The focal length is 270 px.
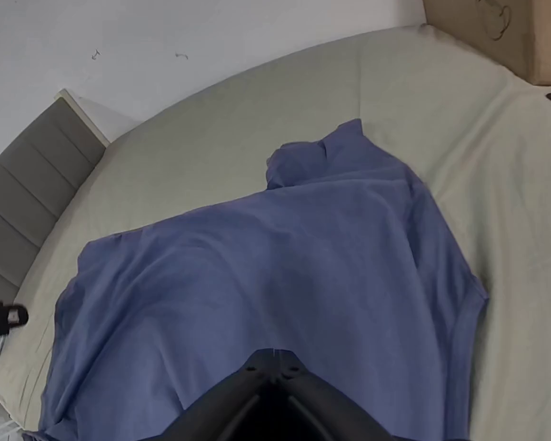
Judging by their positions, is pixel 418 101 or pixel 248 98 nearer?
pixel 418 101

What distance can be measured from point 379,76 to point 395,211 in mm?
415

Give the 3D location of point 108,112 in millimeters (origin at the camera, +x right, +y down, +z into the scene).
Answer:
(-784, -523, 1067)

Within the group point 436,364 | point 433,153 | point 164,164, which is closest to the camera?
point 436,364

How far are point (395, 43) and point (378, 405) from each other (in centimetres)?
85.4

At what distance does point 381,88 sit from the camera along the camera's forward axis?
1.549 ft

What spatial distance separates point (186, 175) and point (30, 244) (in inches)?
28.83

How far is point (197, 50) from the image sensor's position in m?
0.890

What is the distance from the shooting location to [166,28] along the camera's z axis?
0.816 meters

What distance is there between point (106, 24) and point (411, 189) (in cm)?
121.2

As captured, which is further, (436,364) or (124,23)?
(124,23)

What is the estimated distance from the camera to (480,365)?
154 mm

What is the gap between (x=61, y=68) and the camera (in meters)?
0.863

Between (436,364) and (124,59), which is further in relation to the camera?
(124,59)

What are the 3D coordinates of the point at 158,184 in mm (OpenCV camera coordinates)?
(-256, -82, 558)

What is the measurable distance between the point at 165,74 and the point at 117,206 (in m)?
0.681

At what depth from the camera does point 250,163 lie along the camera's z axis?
0.458 metres

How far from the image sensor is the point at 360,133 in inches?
14.99

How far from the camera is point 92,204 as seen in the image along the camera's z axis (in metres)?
0.696

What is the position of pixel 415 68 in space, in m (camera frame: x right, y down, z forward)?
(0.309, -0.341, 0.494)

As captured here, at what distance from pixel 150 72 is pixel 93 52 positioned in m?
0.295

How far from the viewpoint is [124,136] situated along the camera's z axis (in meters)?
1.087

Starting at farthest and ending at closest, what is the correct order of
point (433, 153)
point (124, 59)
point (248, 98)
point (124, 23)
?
point (124, 59) > point (124, 23) > point (248, 98) > point (433, 153)
